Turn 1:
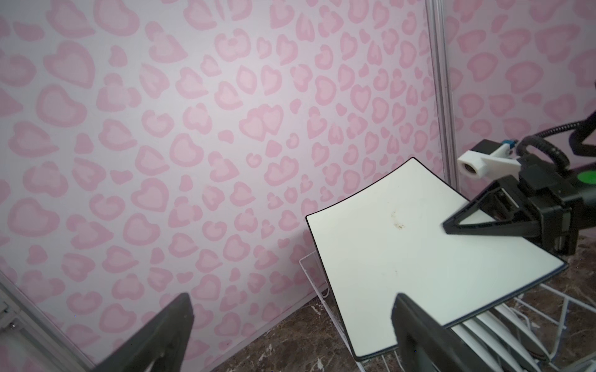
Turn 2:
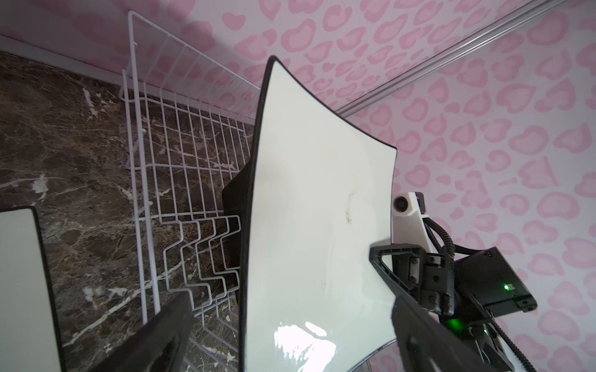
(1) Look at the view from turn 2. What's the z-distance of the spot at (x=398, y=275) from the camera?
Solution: Approximately 25.9 centimeters.
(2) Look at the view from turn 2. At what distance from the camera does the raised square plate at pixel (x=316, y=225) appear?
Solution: It's 17.0 centimeters away.
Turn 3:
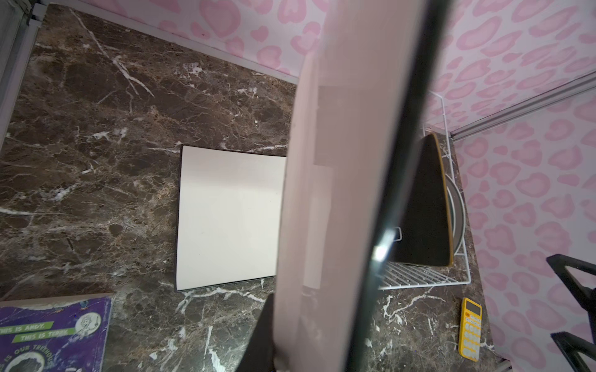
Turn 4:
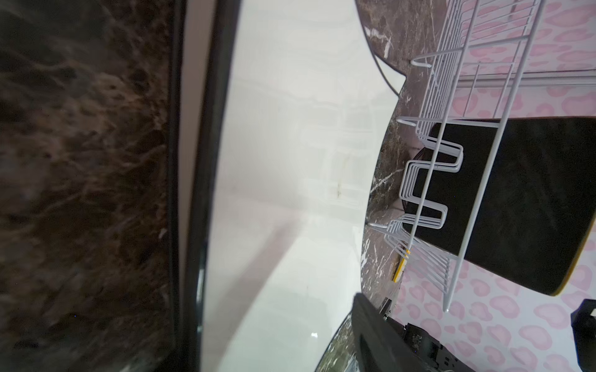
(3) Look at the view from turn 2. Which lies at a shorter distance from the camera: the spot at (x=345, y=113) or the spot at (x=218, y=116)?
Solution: The spot at (x=218, y=116), by the look of it.
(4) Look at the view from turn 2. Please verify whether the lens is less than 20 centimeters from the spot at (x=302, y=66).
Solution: No
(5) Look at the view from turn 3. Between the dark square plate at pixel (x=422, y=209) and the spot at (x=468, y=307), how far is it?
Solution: Around 48.2 centimeters.
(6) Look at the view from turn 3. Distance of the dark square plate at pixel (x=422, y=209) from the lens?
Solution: It's about 34.7 centimeters away.
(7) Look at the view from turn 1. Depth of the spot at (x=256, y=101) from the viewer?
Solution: Looks like 52.5 centimeters.
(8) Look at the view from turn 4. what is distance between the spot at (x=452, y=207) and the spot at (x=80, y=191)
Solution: Estimated: 43.7 centimeters.
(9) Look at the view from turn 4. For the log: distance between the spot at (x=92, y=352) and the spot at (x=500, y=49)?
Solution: Approximately 88.0 centimeters.
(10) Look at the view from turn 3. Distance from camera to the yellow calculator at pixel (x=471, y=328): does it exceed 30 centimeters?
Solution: Yes
